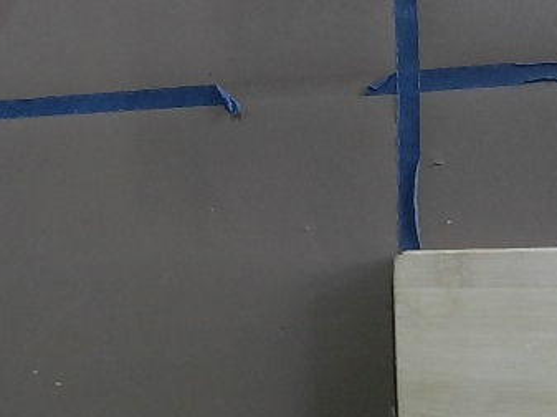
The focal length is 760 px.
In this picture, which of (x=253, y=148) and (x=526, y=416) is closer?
(x=526, y=416)

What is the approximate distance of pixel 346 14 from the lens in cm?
34.6

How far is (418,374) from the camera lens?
12.42 inches

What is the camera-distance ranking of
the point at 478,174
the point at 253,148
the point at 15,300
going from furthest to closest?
the point at 15,300
the point at 253,148
the point at 478,174

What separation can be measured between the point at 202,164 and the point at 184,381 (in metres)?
0.101

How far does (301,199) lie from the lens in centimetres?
34.7

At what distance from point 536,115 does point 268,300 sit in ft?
0.466

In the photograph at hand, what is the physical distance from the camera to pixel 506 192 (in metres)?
0.326

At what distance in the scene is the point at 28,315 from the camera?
1.232ft

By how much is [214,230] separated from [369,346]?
8.8cm

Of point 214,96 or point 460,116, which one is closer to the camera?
point 460,116

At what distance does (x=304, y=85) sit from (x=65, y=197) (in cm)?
13.0

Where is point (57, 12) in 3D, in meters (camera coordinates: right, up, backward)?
(-0.111, 0.099, -0.380)

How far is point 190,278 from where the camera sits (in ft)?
1.173

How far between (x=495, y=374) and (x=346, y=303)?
0.069 metres

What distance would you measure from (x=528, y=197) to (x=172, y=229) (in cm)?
16.0

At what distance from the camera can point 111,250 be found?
0.367 metres

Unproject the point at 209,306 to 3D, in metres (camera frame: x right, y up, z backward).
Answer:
(-0.032, -0.046, -0.355)

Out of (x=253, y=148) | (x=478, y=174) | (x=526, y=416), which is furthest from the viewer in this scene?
(x=253, y=148)

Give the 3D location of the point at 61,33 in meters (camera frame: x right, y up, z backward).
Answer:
(-0.108, 0.087, -0.379)

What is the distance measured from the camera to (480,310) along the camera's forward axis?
0.311 meters

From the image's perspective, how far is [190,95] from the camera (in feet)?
1.186

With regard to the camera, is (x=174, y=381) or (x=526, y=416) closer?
(x=526, y=416)
